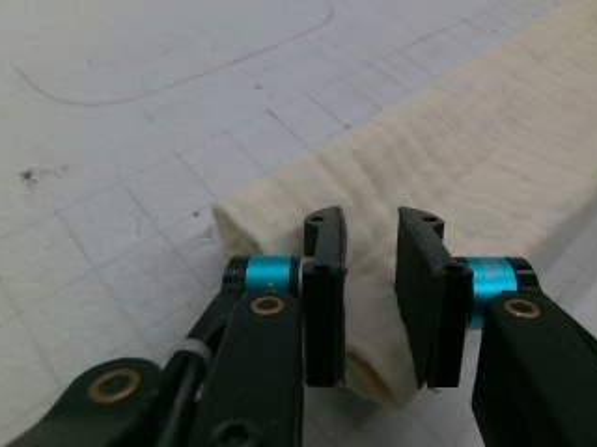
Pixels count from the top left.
Input: Give me the range from the camera to the cloth near x=513, y=159. If something is missing from the image, reply can't see it.
Output: around 154mm
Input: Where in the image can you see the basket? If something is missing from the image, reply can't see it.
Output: can't see it
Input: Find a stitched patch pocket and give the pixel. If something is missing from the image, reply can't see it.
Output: can't see it
